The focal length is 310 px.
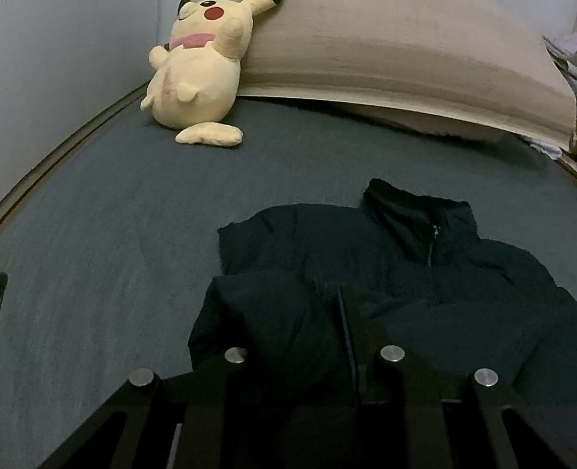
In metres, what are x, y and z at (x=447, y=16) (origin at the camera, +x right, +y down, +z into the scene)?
(0.371, -0.508, 0.515)

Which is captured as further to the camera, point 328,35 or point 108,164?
point 328,35

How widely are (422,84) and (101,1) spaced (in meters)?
1.430

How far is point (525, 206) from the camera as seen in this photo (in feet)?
1.762

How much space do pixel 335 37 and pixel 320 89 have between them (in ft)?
0.419

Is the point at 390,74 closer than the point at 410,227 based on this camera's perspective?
No

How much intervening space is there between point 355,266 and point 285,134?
13.28 inches

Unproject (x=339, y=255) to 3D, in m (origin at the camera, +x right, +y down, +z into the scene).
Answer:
(0.061, 0.025, 0.363)

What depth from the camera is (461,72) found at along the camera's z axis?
534mm

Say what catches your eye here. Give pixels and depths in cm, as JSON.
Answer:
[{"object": "dark navy zip-up jacket", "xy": [409, 253], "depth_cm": 35.9}, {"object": "grey-blue bed sheet", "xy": [106, 223], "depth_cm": 35.7}, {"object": "beige board", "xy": [385, 36], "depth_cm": 53.7}, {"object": "yellow plush toy", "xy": [197, 71], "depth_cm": 45.6}]

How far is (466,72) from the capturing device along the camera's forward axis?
530 millimetres

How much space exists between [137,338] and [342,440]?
0.260m

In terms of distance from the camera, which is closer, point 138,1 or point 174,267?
point 174,267

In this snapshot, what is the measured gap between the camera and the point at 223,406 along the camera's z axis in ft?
0.211

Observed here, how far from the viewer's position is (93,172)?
0.423m

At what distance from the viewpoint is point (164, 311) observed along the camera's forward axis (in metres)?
0.292

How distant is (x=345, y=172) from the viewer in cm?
51.4

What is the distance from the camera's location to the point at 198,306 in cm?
30.3
